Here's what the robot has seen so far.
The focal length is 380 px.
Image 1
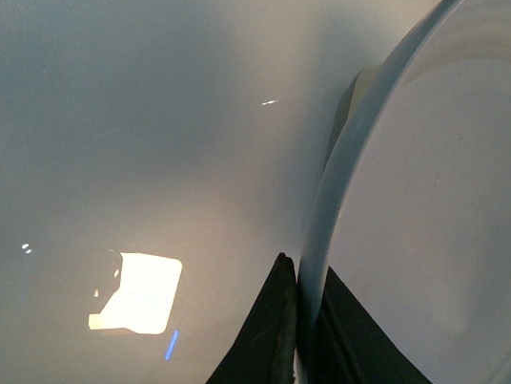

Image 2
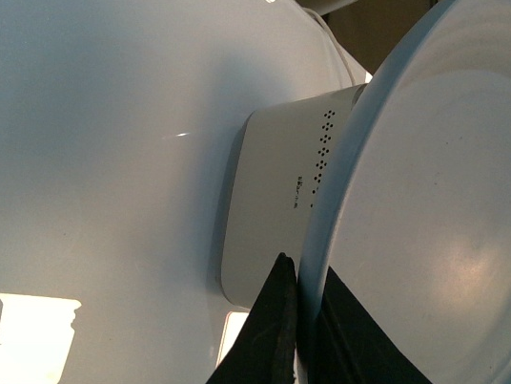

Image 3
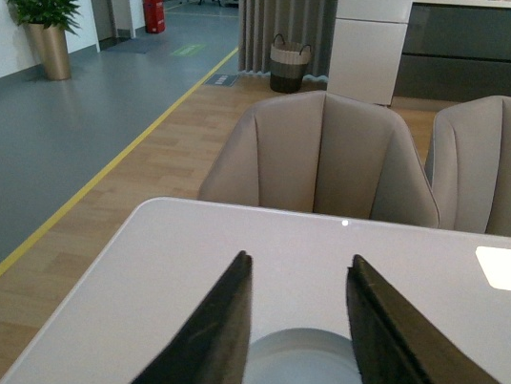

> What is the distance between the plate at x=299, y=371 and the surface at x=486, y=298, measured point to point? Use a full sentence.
Measured point to point, the plate at x=299, y=371 and the surface at x=486, y=298 are 0.331 meters apart.
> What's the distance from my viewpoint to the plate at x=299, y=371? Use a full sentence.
Measured from the camera, the plate at x=299, y=371 is 0.441 meters away.
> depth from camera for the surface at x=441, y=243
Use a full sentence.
From the lens, the surface at x=441, y=243 is about 0.675 meters away.
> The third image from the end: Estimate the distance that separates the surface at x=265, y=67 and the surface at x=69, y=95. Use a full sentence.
Measured in 3D, the distance from the surface at x=265, y=67 to the surface at x=69, y=95 is 0.194 meters.
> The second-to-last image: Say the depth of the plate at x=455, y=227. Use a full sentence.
The plate at x=455, y=227 lies at roughly 0.144 meters from the camera.
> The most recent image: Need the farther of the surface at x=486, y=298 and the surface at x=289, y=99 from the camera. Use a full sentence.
Looking at the surface at x=486, y=298 and the surface at x=289, y=99, the one further back is the surface at x=289, y=99.
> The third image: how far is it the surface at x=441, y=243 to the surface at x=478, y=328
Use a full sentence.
The surface at x=441, y=243 and the surface at x=478, y=328 sit about 0.184 meters from each other.
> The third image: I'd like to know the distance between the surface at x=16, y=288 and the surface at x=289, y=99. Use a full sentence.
Between the surface at x=16, y=288 and the surface at x=289, y=99, the distance is 1.338 meters.
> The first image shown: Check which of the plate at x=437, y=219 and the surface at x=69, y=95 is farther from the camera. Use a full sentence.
Of the plate at x=437, y=219 and the surface at x=69, y=95, the camera is farther from the surface at x=69, y=95.
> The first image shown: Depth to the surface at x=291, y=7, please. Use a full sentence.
The image puts the surface at x=291, y=7 at a depth of 0.418 meters.
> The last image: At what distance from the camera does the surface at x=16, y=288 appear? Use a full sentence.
Seen from the camera, the surface at x=16, y=288 lies at a depth of 1.492 meters.
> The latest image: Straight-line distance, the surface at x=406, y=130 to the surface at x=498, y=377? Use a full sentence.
A string stretched from the surface at x=406, y=130 to the surface at x=498, y=377 would measure 0.478 meters.
